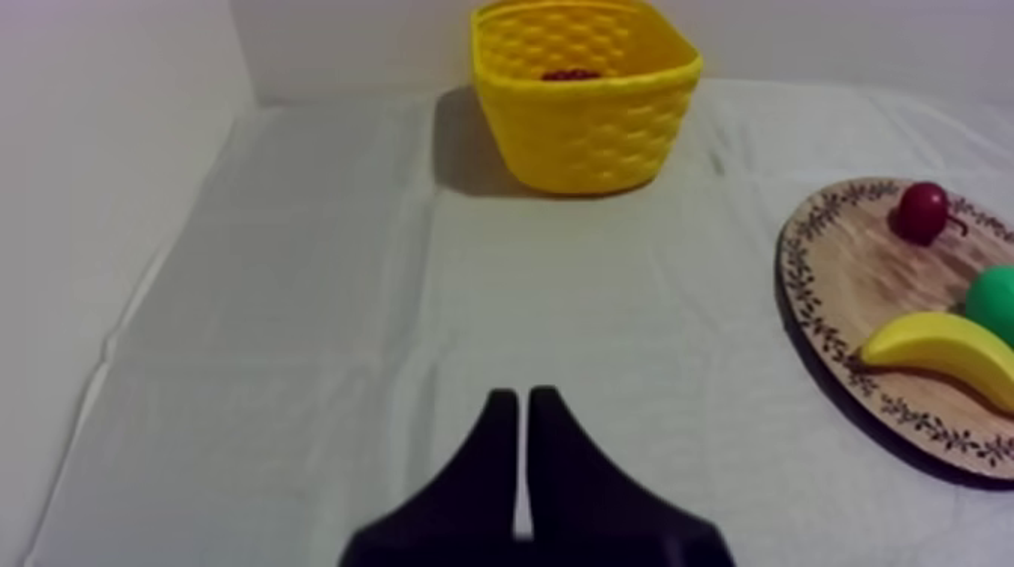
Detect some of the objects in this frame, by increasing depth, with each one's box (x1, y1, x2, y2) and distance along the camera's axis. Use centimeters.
1. yellow toy banana: [860, 312, 1014, 413]; 30.6 cm
2. green toy fruit: [966, 265, 1014, 347]; 31.5 cm
3. round wooden plate: [777, 178, 1014, 481]; 40.6 cm
4. dark red toy fruit: [892, 182, 967, 246]; 41.2 cm
5. yellow plastic basket: [472, 0, 703, 195]; 41.3 cm

